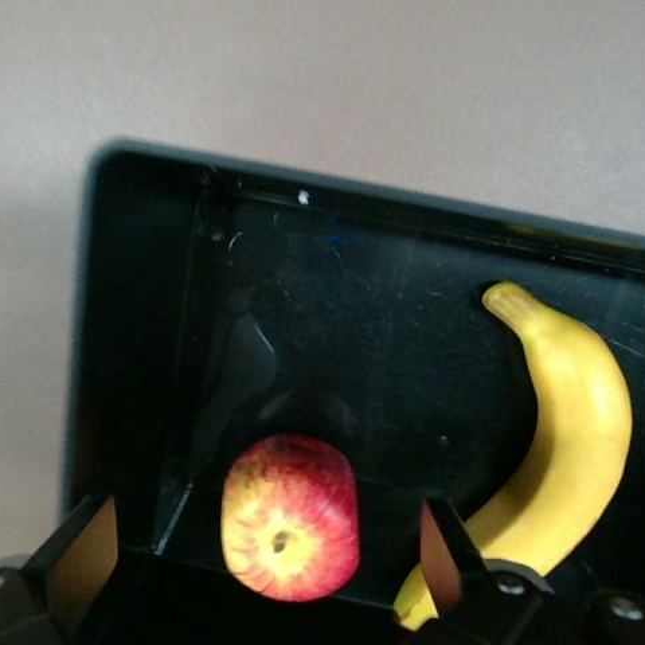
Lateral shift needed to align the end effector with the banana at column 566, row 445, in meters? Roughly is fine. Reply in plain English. The left-right offset of the banana at column 566, row 445 with respect to the end effector is 0.13 m right.
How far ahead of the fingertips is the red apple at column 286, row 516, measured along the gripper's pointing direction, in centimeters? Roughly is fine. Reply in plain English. Counting only the direction the gripper points, the red apple at column 286, row 516 is ahead of the jaw tips by 6 cm.
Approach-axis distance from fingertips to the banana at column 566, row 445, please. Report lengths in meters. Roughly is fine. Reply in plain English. The axial distance from the jaws to the banana at column 566, row 445 is 0.07 m.
